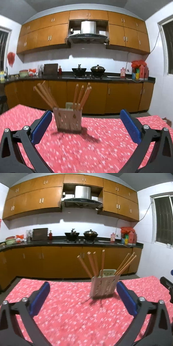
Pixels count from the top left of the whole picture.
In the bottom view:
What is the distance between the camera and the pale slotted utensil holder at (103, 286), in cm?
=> 36.8 centimeters
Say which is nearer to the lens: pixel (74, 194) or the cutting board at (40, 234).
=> pixel (74, 194)
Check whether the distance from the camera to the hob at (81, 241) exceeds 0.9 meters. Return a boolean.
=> true
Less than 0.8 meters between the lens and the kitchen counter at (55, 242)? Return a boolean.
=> false
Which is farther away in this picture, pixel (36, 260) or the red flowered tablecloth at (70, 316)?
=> pixel (36, 260)
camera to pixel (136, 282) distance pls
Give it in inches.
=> 21.3 inches
